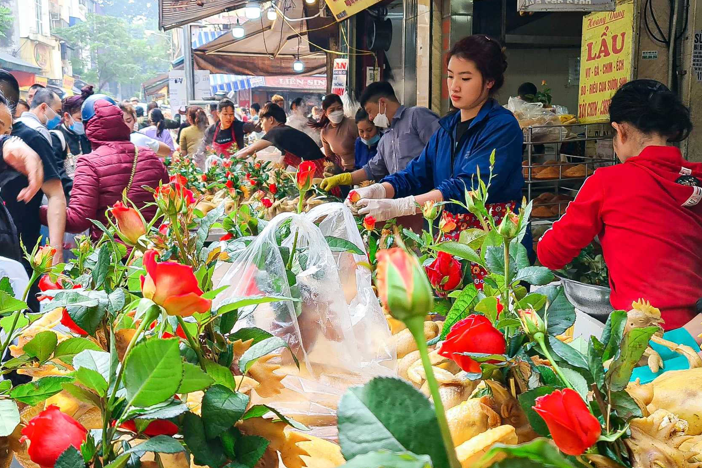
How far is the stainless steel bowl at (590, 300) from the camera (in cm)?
268.2
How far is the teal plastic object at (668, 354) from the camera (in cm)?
151.0
